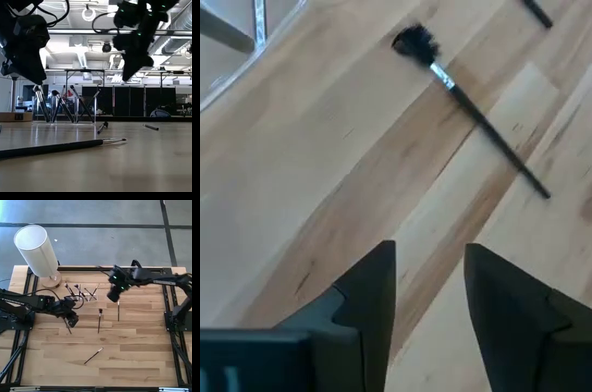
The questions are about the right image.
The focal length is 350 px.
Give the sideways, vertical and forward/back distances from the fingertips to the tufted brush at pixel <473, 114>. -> You'd move 0.037 meters to the right, 0.027 meters up and 0.153 meters forward.
